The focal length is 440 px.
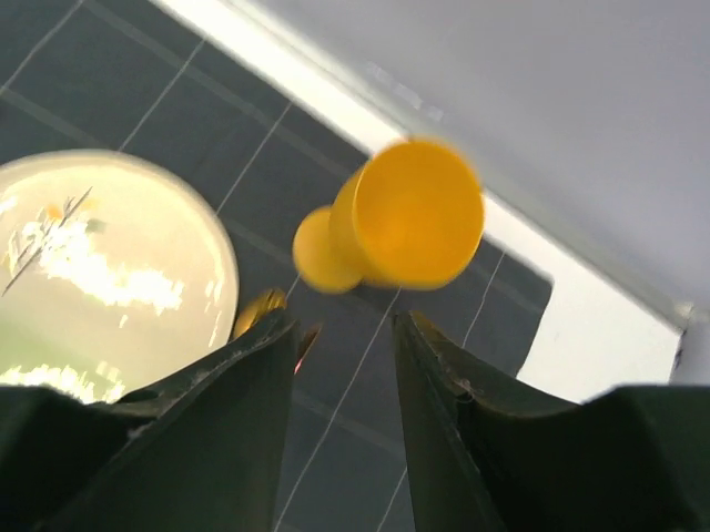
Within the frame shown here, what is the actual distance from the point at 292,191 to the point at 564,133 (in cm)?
24.8

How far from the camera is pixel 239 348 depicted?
10.0cm

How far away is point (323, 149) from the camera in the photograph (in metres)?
0.402

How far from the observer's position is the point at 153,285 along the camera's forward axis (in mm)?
334

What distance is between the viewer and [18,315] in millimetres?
302

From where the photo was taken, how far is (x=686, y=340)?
55.1cm

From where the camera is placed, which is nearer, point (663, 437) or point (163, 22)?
point (663, 437)

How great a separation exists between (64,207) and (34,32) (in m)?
0.139

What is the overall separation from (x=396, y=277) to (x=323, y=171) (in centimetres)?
19.0

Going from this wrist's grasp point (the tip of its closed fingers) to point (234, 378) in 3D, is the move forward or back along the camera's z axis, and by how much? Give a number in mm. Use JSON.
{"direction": "back", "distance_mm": 66}

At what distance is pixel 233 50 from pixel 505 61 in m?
0.233

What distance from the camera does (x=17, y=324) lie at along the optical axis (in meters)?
0.301

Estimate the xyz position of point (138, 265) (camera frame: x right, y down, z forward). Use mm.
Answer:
(-164, 2, 332)

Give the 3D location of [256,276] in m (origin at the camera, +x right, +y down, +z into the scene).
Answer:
(-0.080, 0.011, 0.368)

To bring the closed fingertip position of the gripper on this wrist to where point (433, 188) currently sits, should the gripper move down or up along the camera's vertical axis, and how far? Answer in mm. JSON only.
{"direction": "up", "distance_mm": 64}

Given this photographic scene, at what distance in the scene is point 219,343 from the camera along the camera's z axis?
0.344 meters

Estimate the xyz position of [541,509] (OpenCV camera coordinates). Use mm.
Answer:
(21, 27, 47)

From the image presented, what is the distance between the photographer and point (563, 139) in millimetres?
393

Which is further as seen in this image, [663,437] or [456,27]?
[456,27]

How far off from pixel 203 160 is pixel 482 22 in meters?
0.244

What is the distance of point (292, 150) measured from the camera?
0.391 meters

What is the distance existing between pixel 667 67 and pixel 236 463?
1.177ft

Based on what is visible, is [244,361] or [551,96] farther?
[551,96]

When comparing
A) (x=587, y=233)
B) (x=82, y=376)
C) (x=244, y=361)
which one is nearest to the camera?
(x=244, y=361)

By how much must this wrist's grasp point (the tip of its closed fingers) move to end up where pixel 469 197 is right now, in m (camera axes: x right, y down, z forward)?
(0.071, -0.057, 0.105)

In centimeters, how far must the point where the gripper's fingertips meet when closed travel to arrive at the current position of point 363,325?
25.0

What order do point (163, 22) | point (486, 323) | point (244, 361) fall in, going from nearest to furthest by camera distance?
point (244, 361) → point (163, 22) → point (486, 323)
